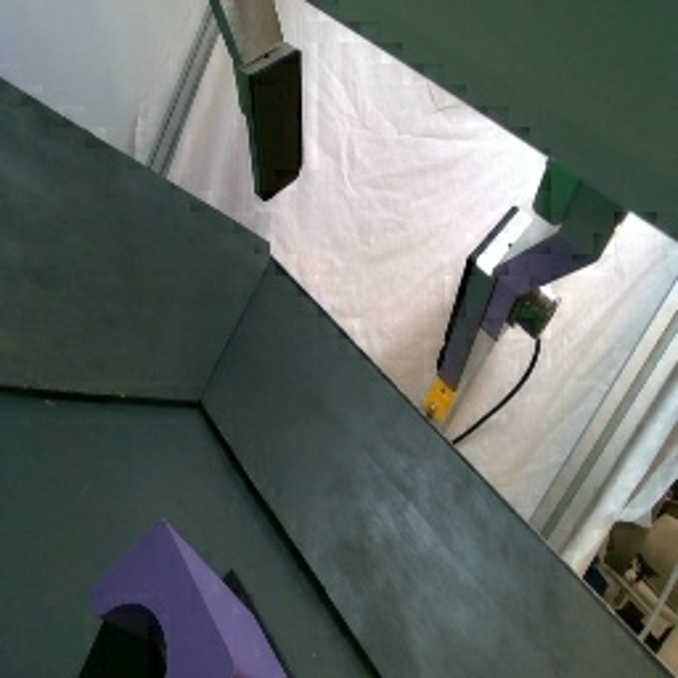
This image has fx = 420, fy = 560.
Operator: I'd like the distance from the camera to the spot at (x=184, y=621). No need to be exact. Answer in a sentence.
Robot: The spot at (x=184, y=621) sits about 6 in away.
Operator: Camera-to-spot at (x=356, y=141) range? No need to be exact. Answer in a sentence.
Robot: It's roughly 29 in from the lens.
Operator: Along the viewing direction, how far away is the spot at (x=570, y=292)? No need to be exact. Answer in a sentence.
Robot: The spot at (x=570, y=292) sits about 21 in away.
